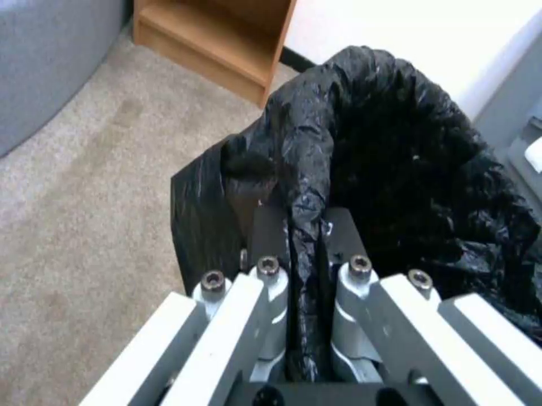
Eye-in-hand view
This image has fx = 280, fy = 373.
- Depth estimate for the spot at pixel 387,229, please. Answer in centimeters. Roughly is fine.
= 26
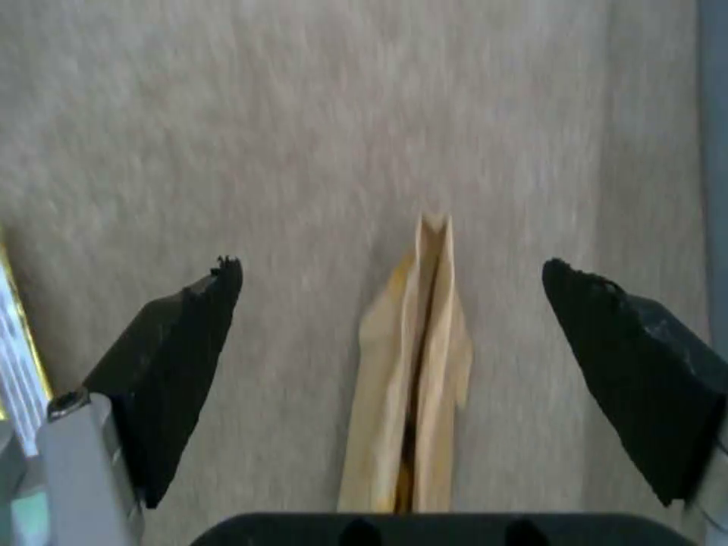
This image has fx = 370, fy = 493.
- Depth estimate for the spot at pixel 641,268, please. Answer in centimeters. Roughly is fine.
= 34
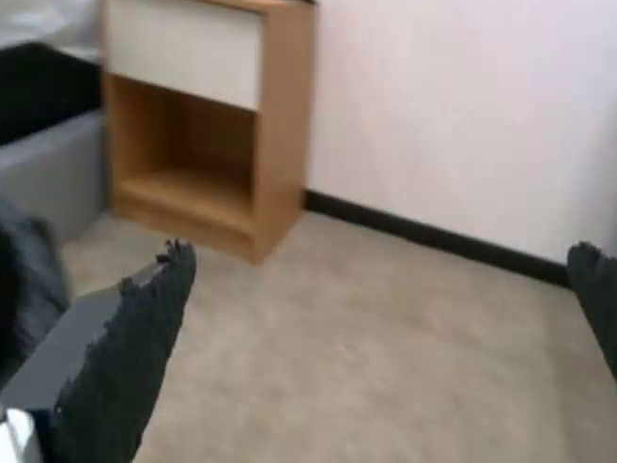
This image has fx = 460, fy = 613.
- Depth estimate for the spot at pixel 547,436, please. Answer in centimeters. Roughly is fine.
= 75
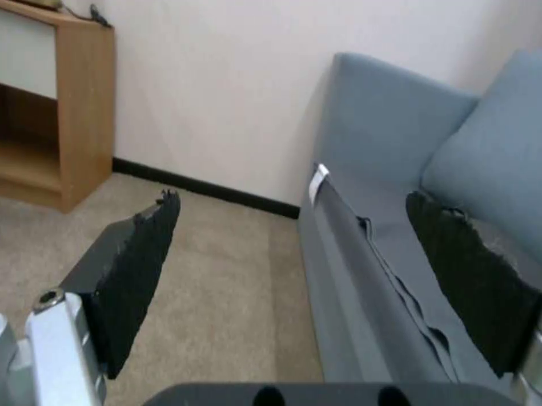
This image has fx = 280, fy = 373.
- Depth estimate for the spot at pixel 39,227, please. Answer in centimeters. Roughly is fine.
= 81
